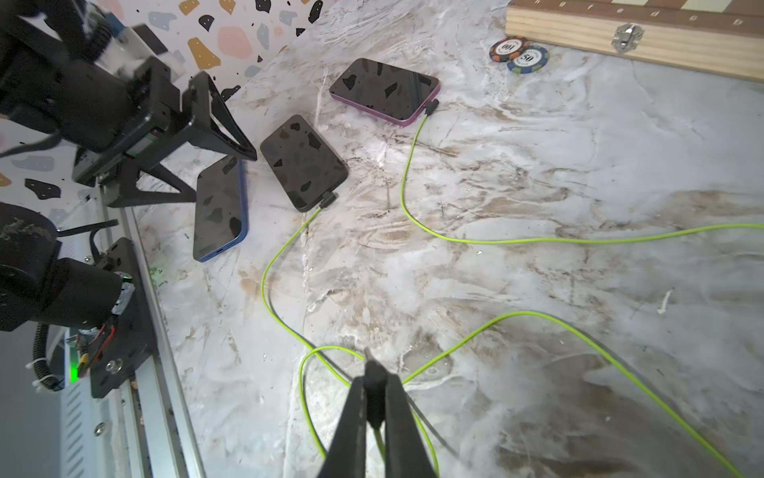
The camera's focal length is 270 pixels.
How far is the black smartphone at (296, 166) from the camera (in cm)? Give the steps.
True size ~ 7.2 cm
Edges: (279, 181), (326, 142)
Apparent size = sqrt((326 - 279)**2 + (181 - 142)**2) = 61 px
Depth = focal length * true size / apparent size = 270 * 7.2 / 61 = 31.9 cm
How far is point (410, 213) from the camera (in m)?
0.253
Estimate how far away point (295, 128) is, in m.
0.358
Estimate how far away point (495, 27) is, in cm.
33.4
